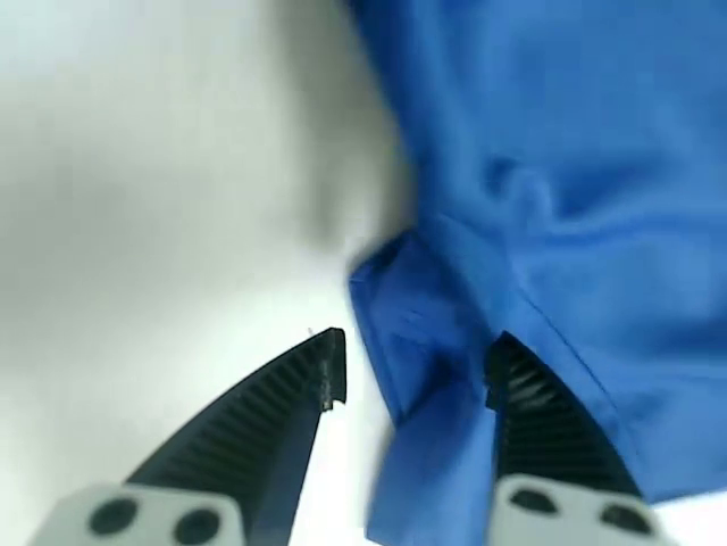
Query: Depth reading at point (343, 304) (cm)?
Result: 15.0
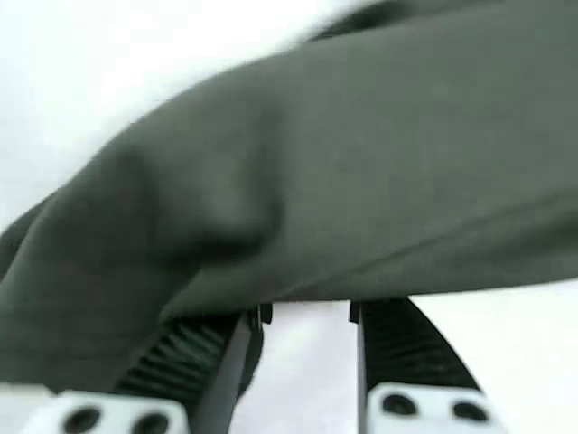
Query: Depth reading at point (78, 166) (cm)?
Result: 13.2
